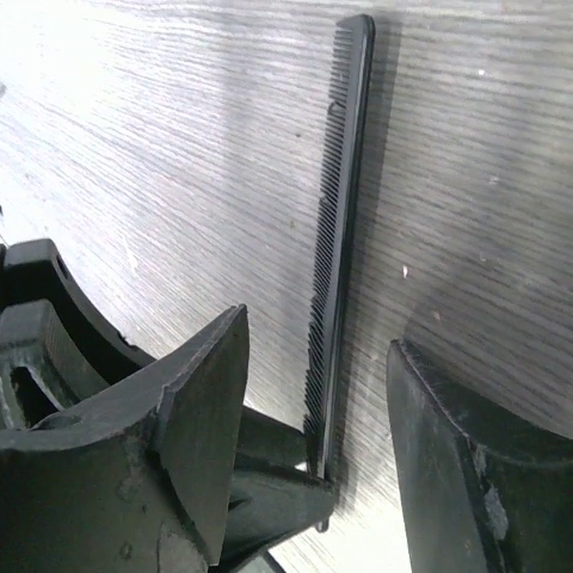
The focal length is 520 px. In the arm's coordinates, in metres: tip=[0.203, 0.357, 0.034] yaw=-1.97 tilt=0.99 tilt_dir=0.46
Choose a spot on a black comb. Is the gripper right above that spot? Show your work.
Black comb: pixel (353, 35)
Going straight down, the gripper lands at: (361, 329)
Error right in the image ~ 0.000 m
Error up in the image ~ 0.083 m
Image right, in the arm's axes = (cos(yaw), sin(yaw)) = (cos(-1.97), sin(-1.97)) = (-0.389, -0.921)
Image up, in the arm's axes = (-sin(yaw), cos(yaw)) = (0.921, -0.389)
Move = error right * image right + error up * image up = 0.000 * (-0.389, -0.921) + 0.083 * (0.921, -0.389) = (0.076, -0.032) m
Target = tip + move = (0.203, 0.357) + (0.076, -0.032) = (0.279, 0.325) m
Length of the move = sqrt(0.076**2 + (-0.032)**2) = 0.082 m
Lined up (within 0.02 m)? 0.082 >= 0.02, so no
